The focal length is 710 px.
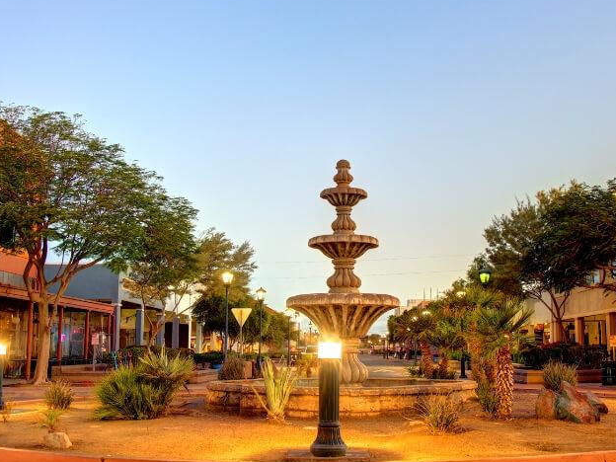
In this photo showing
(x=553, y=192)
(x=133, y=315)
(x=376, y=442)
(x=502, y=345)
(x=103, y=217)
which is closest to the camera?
(x=376, y=442)

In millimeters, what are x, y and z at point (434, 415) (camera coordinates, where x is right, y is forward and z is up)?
(1960, 10784, -2842)

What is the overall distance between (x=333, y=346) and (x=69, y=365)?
102 ft

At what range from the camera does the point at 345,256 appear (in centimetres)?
1581

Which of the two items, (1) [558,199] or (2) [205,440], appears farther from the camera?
(1) [558,199]

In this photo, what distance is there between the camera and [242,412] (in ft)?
45.2

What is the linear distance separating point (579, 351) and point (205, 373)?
1721 centimetres

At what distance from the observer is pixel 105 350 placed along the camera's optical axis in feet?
158

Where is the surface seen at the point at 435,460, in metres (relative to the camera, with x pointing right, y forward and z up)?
(1.49, 8.12, -2.67)

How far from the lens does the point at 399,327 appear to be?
54.0 m

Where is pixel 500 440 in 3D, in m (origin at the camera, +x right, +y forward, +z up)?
(2.81, 10.12, -3.06)

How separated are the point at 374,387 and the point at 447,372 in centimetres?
1233

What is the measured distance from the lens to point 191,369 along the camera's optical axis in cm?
1449

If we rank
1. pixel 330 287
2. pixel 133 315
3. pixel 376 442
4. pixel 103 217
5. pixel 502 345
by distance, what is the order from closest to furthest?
pixel 376 442
pixel 502 345
pixel 330 287
pixel 103 217
pixel 133 315

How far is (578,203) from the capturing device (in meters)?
27.6

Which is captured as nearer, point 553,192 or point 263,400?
point 263,400

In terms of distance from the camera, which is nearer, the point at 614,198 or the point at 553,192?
the point at 614,198

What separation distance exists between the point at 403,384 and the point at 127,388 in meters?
5.54

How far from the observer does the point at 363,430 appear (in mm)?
11329

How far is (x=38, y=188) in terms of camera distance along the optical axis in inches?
974

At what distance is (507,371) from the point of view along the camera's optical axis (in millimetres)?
12831

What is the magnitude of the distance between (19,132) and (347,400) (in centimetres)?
1867

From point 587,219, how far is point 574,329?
26.4 m
